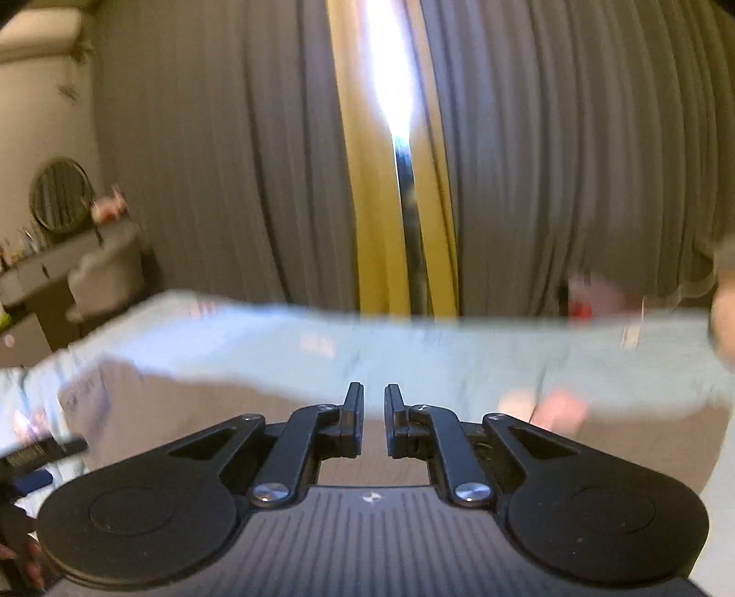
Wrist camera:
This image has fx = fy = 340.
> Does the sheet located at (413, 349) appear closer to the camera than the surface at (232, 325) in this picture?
yes
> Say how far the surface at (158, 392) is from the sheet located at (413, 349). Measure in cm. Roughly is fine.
41 cm
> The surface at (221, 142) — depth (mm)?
1242 mm
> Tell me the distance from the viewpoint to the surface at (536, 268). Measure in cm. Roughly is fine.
116 cm
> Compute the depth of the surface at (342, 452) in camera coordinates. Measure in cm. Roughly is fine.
9 cm
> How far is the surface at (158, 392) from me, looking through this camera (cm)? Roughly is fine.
44 cm
